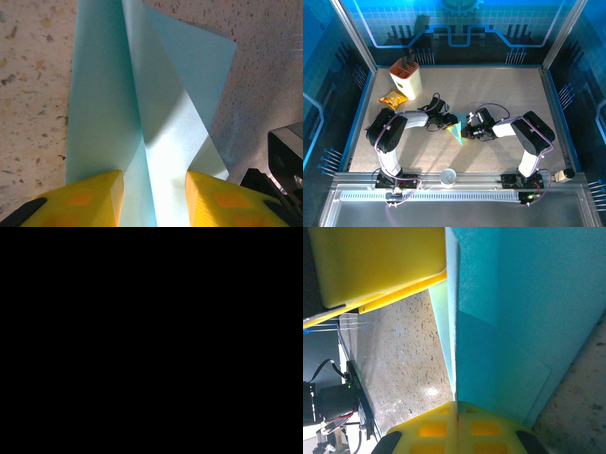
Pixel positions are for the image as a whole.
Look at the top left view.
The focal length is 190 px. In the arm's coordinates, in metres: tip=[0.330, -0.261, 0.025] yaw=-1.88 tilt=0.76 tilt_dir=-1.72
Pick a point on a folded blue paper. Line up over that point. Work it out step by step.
Folded blue paper: at (163, 123)
Spot straight below the gripper: (140, 170)
Offset right in the picture ≈ 0.012 m
Offset up in the picture ≈ 0.027 m
Picture right, in the arm's axes = (cos(yaw), sin(yaw)) = (cos(-1.88), sin(-1.88)) = (-0.304, -0.953)
Picture up, in the arm's axes = (-sin(yaw), cos(yaw)) = (0.953, -0.304)
Move = offset right × picture right + offset up × picture up = 0.012 × (-0.304, -0.953) + 0.027 × (0.953, -0.304) = (0.022, -0.020) m
New position = tip + move = (0.330, -0.261) + (0.022, -0.020) = (0.352, -0.281) m
Length of the move = √(0.022² + (-0.020)²) = 0.030 m
Lined up before the move (within 0.02 m)? 0.030 ≥ 0.02, so no
